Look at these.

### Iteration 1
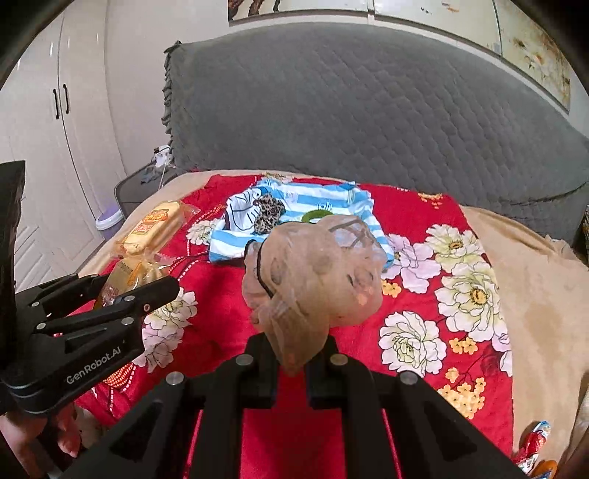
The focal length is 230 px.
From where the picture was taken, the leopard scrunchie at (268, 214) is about 492 mm away.
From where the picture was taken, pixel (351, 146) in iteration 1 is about 665 mm away.

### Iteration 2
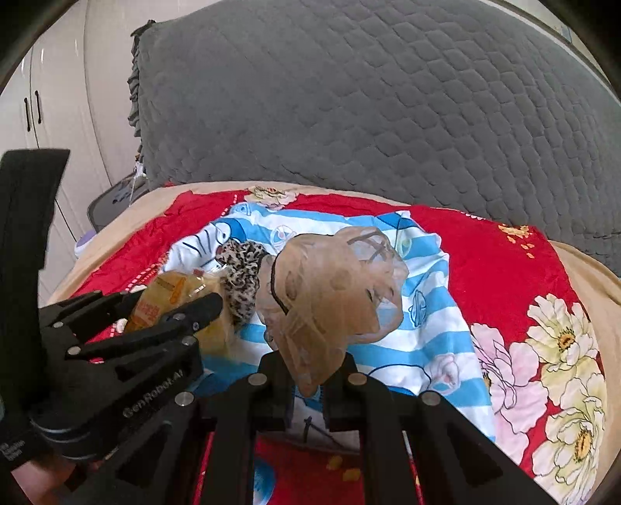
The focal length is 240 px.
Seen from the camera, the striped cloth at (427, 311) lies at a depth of 205 mm.
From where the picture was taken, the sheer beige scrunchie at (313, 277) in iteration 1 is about 83 mm away.
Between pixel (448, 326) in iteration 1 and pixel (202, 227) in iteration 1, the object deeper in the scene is pixel (202, 227) in iteration 1.
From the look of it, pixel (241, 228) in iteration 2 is 316 mm from the camera.
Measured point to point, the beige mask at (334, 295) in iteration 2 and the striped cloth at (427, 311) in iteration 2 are 160 mm apart.
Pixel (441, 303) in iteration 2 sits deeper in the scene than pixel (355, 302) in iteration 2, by 104 mm.
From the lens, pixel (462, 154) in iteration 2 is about 369 mm away.
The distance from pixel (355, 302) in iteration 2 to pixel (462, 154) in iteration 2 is 481 mm.
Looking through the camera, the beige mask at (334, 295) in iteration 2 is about 86 mm away.
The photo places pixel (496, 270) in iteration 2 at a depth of 259 mm.
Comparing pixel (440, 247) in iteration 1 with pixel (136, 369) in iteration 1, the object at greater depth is pixel (440, 247) in iteration 1.
